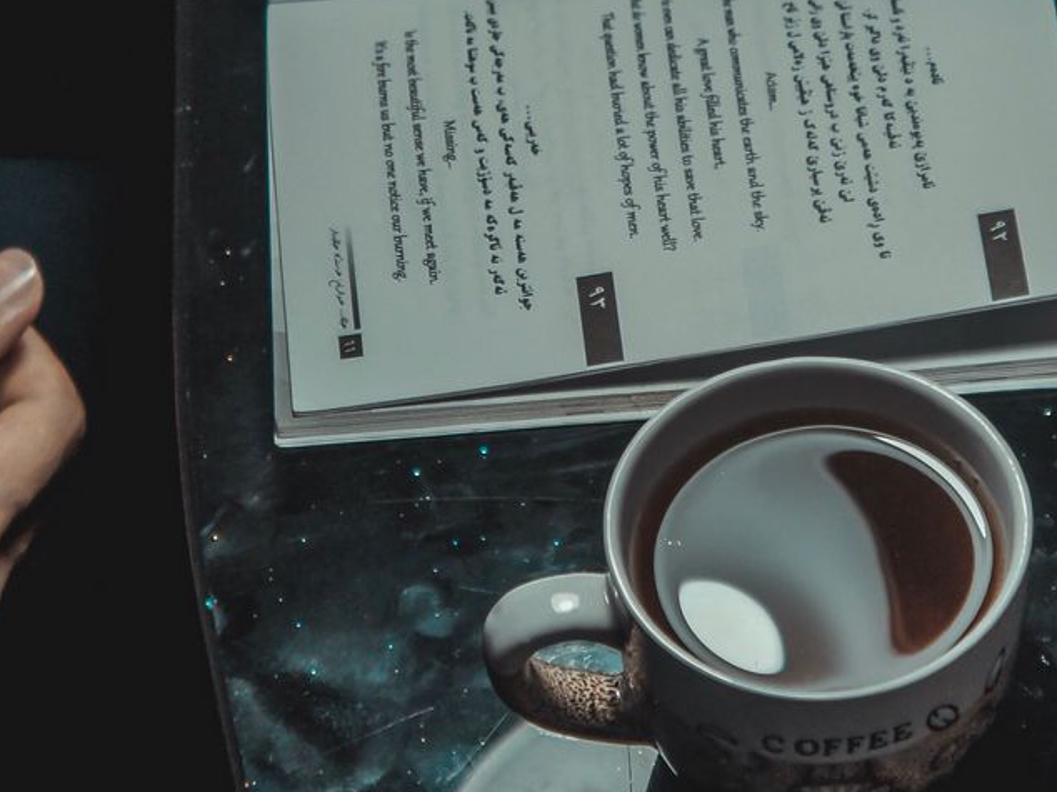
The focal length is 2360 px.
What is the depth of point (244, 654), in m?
0.54
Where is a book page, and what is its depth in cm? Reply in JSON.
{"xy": [666, 169], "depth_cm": 58.7}
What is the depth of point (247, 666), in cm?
53.6
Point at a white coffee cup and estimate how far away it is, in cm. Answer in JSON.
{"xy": [754, 691], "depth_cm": 44.1}
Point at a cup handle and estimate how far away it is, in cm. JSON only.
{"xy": [559, 682], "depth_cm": 49.2}
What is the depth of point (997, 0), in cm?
60.6
